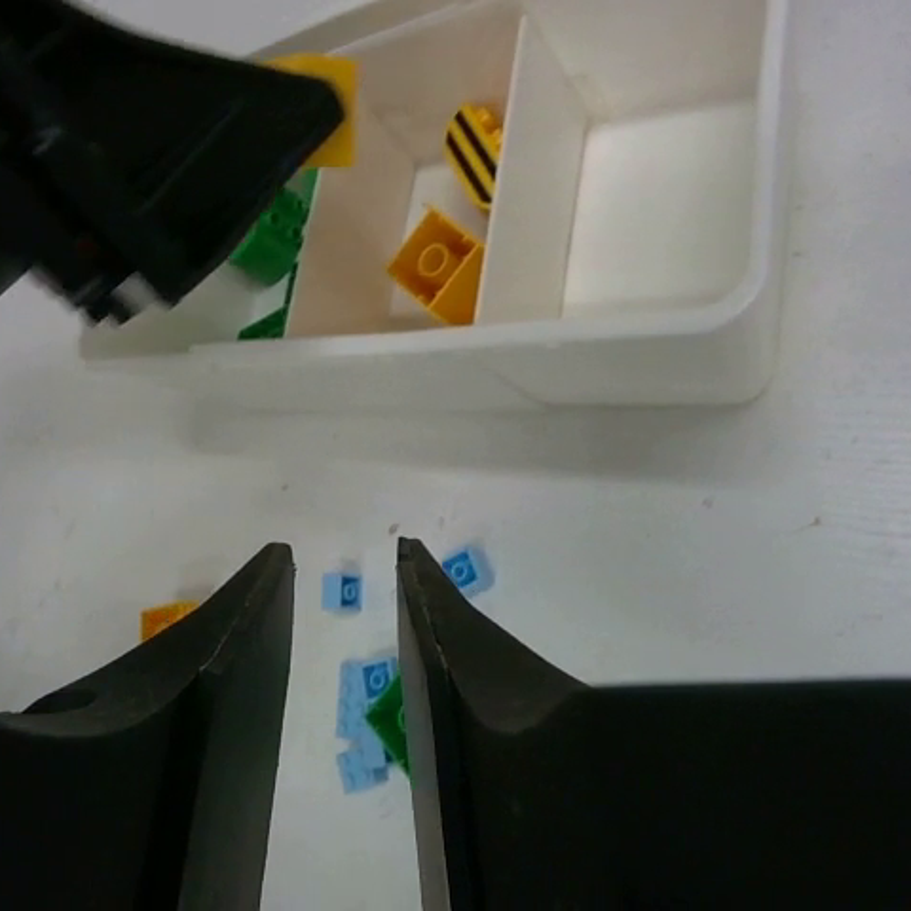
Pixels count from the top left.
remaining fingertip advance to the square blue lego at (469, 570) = 73 millimetres
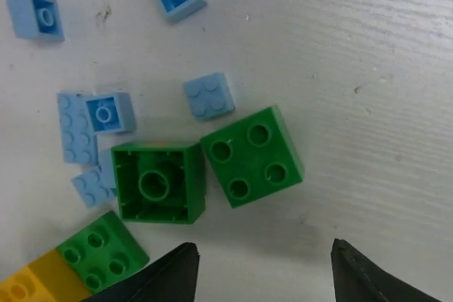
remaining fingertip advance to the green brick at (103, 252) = 13 millimetres
